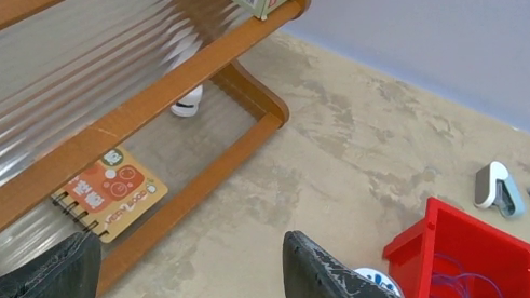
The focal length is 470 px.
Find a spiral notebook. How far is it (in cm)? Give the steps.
Location: (117, 189)
Opposite edges: (78, 222), (143, 166)
Size in pixels = √((143 − 78)² + (222 − 166)²) = 86 px
True size ≈ 8.0 cm
Distance from the camera = focal length × true size ÷ size in pixels = 470 × 8.0 ÷ 86 = 43.7 cm
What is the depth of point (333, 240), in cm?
48.6
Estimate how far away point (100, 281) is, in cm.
38.0
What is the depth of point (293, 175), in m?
0.517
